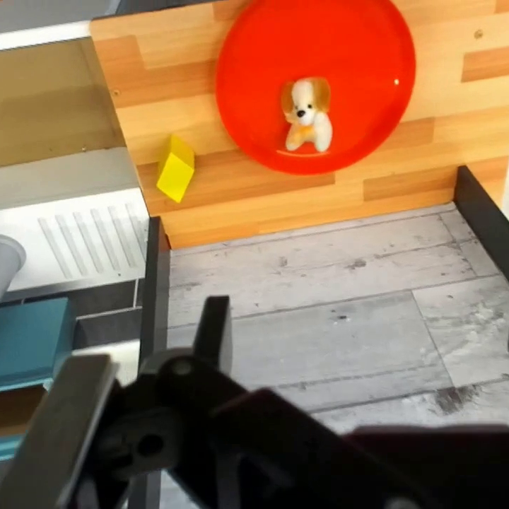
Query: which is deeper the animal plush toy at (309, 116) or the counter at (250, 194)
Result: counter
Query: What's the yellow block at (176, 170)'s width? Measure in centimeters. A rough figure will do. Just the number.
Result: 3
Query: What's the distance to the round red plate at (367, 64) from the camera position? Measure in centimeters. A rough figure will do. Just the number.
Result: 48
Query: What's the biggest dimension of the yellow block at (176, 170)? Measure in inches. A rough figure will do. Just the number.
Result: 2
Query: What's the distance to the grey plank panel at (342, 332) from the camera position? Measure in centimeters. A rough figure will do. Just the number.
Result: 46
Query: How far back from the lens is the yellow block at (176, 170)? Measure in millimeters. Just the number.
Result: 486
